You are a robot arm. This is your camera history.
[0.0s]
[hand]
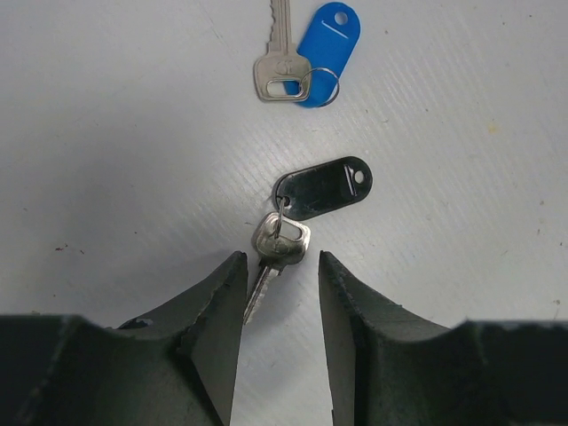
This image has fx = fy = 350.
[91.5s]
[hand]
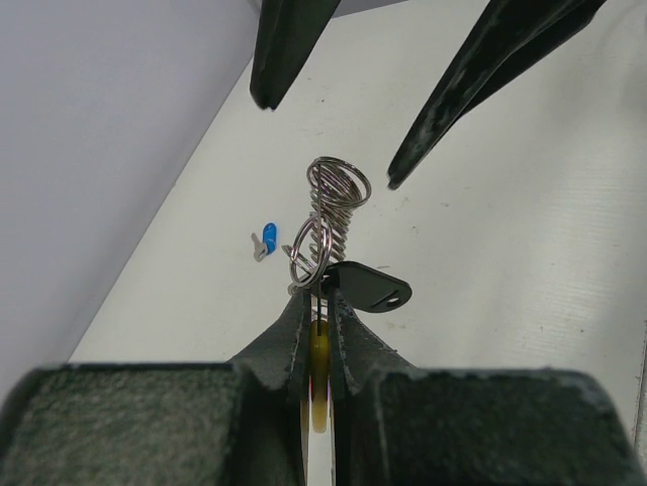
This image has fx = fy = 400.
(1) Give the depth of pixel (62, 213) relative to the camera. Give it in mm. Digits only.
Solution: 608
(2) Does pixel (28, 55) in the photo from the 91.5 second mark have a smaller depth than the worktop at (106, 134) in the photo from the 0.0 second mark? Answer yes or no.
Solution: No
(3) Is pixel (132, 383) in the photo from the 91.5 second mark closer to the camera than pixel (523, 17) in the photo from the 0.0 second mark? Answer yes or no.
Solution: Yes
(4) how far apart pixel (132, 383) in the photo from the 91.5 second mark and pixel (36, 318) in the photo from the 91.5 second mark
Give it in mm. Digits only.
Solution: 712
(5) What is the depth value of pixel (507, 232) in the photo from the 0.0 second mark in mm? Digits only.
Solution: 192
